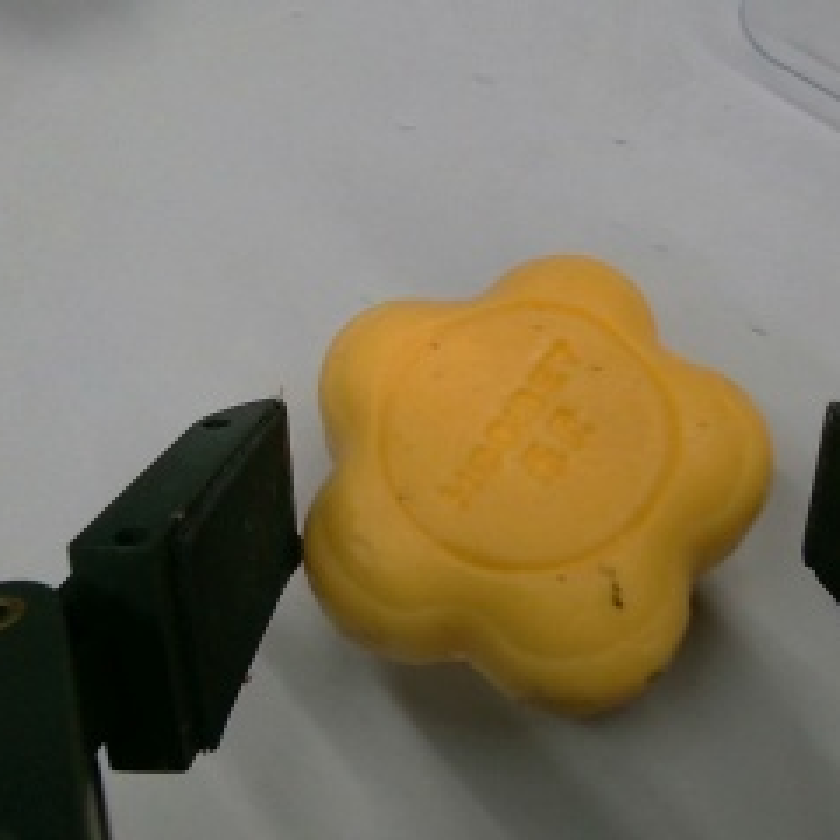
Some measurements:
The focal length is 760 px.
Prompt: With the gripper opened to 9 centimetres, will the flower-shaped yellow soap bar fit between the fingers? Write 1 for yes and 0 for no.
Response: 1

